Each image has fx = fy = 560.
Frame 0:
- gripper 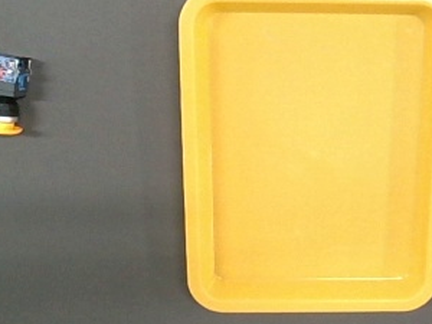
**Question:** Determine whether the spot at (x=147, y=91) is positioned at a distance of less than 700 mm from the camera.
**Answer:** yep

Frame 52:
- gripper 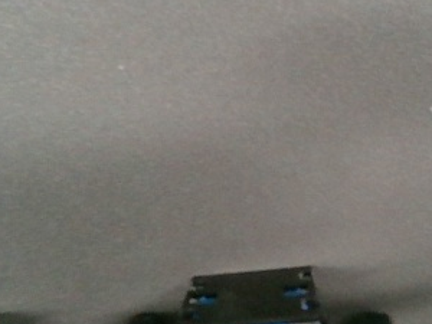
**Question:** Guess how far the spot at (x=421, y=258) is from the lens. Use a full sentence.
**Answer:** Along the camera's viewing axis, the spot at (x=421, y=258) is 145 mm out.

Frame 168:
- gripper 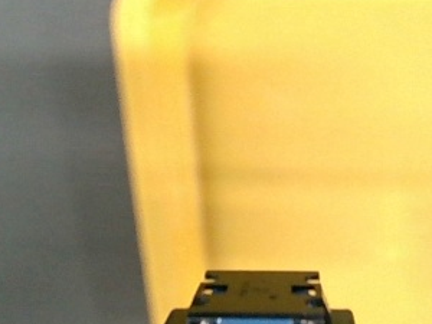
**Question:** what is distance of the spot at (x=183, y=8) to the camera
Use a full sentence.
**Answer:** The estimated depth of the spot at (x=183, y=8) from the camera is 271 mm.

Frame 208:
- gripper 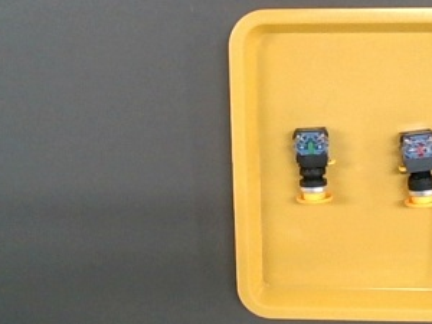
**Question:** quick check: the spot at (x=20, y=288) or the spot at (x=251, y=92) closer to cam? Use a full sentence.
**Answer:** Of the spot at (x=20, y=288) and the spot at (x=251, y=92), the one in front from the camera's view is the spot at (x=251, y=92).

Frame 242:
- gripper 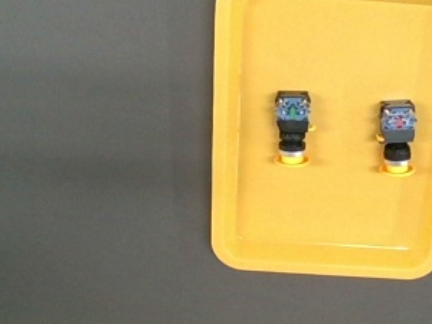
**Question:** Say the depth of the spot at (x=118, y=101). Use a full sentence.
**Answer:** The spot at (x=118, y=101) is at a depth of 622 mm.

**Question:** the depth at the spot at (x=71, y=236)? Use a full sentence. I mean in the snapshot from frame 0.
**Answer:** The distance between the camera and the spot at (x=71, y=236) comes out to 628 mm.

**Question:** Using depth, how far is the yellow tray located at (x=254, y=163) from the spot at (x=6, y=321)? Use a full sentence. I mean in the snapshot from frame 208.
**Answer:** The distance of the yellow tray located at (x=254, y=163) from the spot at (x=6, y=321) is about 374 mm.

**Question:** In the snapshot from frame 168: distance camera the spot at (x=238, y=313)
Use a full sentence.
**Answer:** From the lens, the spot at (x=238, y=313) is about 135 mm away.

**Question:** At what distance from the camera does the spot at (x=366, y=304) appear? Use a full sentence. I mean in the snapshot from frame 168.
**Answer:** The distance between the lens and the spot at (x=366, y=304) is 319 mm.

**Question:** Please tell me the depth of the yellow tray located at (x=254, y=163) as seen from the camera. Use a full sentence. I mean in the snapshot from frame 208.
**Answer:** The yellow tray located at (x=254, y=163) is at a depth of 598 mm.

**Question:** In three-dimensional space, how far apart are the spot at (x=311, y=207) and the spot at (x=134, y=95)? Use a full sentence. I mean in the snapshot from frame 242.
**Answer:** Taking depth into account, the spot at (x=311, y=207) and the spot at (x=134, y=95) are 235 mm apart.

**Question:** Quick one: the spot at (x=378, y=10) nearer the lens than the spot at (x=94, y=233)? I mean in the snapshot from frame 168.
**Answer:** yep

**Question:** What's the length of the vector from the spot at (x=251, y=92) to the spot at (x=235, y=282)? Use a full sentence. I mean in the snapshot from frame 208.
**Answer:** The distance from the spot at (x=251, y=92) to the spot at (x=235, y=282) is 224 mm.

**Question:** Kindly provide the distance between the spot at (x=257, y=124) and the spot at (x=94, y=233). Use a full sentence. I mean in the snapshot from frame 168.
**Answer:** Taking depth into account, the spot at (x=257, y=124) and the spot at (x=94, y=233) are 123 mm apart.

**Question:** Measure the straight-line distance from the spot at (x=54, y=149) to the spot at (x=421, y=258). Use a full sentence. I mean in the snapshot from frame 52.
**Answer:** The spot at (x=54, y=149) and the spot at (x=421, y=258) are 100 mm apart.

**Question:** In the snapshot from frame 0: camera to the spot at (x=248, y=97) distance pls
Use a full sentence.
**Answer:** The camera is separated from the spot at (x=248, y=97) by 567 mm.

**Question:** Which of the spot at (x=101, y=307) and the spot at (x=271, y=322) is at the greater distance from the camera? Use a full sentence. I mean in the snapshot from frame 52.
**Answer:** When the spot at (x=101, y=307) and the spot at (x=271, y=322) are compared by camera distance, the farther is the spot at (x=101, y=307).

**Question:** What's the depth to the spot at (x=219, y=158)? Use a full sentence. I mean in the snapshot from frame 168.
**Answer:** The depth of the spot at (x=219, y=158) is 303 mm.

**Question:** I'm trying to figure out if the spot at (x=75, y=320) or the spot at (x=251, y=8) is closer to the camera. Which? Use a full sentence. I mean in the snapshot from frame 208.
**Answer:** In the comparison between the spot at (x=75, y=320) and the spot at (x=251, y=8), the closer to the camera is the spot at (x=251, y=8).

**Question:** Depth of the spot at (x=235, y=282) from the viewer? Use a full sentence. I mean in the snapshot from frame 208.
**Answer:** The spot at (x=235, y=282) sits 649 mm from the camera.

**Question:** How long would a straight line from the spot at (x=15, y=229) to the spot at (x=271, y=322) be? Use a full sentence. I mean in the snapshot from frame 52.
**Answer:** The Euclidean distance from the spot at (x=15, y=229) to the spot at (x=271, y=322) measures 71 mm.

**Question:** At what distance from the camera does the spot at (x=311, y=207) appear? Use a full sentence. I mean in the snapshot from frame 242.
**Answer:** From where the picture was taken, the spot at (x=311, y=207) is about 639 mm away.

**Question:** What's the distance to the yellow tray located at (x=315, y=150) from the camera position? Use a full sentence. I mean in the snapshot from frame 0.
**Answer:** Relative to the camera, the yellow tray located at (x=315, y=150) sits at a depth of 573 mm.

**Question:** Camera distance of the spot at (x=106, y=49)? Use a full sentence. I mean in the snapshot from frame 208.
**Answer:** The spot at (x=106, y=49) lies at roughly 619 mm from the camera.

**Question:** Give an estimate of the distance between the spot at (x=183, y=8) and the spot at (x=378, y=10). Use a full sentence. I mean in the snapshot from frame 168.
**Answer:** Measured in 3D, the distance from the spot at (x=183, y=8) to the spot at (x=378, y=10) is 93 mm.

